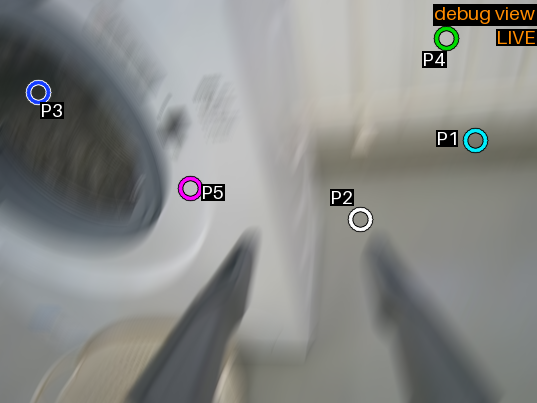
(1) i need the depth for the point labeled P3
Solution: about 0.547 metres
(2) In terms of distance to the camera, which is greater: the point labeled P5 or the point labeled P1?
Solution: the point labeled P1
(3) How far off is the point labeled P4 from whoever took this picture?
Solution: about 0.831 metres
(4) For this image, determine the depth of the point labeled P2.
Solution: about 0.810 metres
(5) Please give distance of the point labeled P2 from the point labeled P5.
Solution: about 0.598 metres
